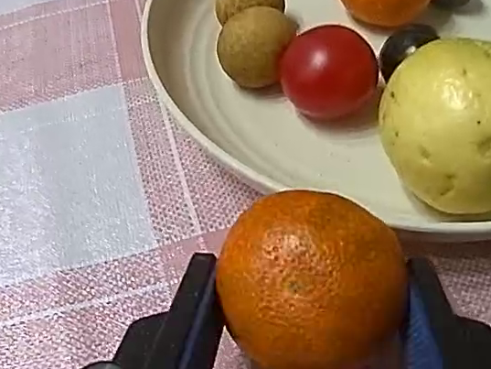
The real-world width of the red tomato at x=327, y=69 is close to 3 cm.
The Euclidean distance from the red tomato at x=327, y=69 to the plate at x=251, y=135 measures 3 cm.
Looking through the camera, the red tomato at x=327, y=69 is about 17 cm away.
